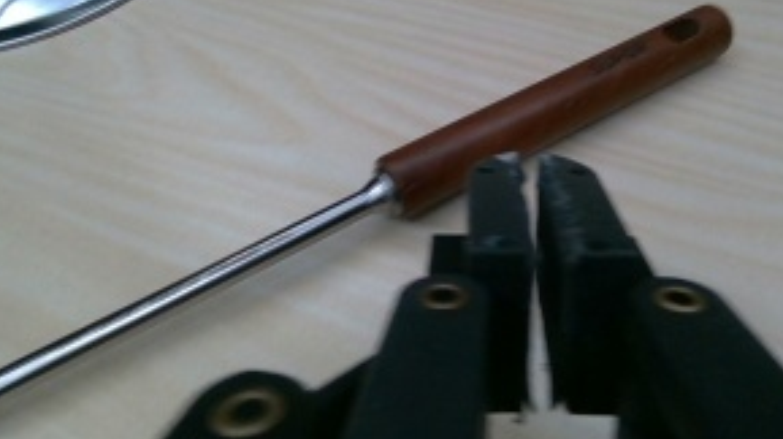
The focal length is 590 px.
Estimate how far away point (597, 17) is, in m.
0.21
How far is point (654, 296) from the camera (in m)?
0.07
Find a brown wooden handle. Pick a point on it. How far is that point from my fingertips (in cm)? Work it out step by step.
Where the fingertips would meet: at (514, 191), depth ≈ 11.2 cm
Brown wooden handle: at (529, 120), depth ≈ 16.6 cm
Forward = object depth − fingertip depth = 16.6 − 11.2 = 5.4 cm
Right of the fingertips ≈ 0.9 cm
Down from the fingertips ≈ -1.7 cm
Straight-line distance = √(forward² + right² + down²) = √(5.4² + 0.9² + (-1.7)²) = 5.7 cm
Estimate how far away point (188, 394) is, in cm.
13.2
